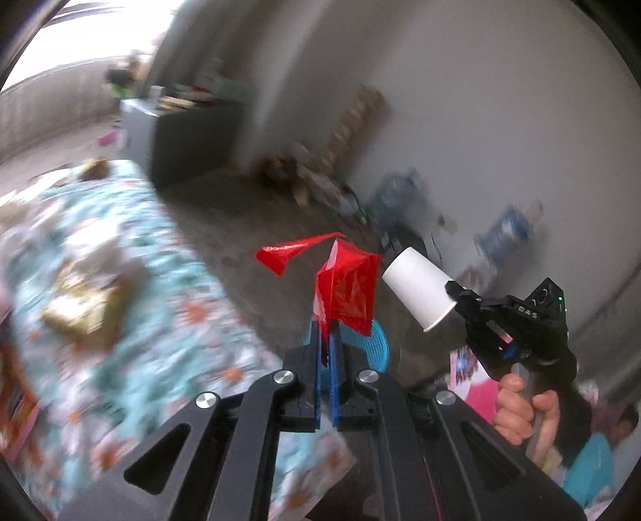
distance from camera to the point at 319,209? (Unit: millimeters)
1487
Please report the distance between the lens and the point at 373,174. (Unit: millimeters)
1670
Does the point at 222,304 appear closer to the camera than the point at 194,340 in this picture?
No.
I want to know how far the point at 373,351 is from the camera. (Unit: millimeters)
735
